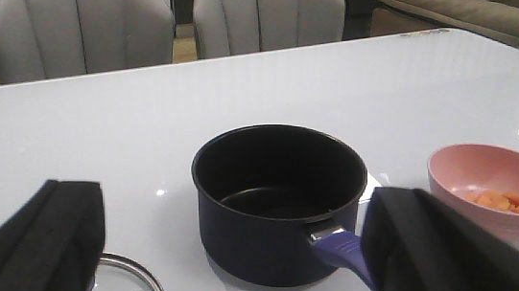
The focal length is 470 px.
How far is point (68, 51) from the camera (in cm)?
133.4
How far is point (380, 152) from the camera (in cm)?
64.4
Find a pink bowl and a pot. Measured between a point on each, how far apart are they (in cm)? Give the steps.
Pink bowl: pixel (461, 168), depth ≈ 55.1 cm
Pot: pixel (280, 188), depth ≈ 55.3 cm
Gap in the image plane ≈ 21.2 cm
Depth gap = 55.3 − 55.1 = 0.2 cm
Total distance = √(gap in the image plane² + depth gap²) = √(21.2² + 0.2²) = 21.2 cm
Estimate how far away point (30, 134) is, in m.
0.700
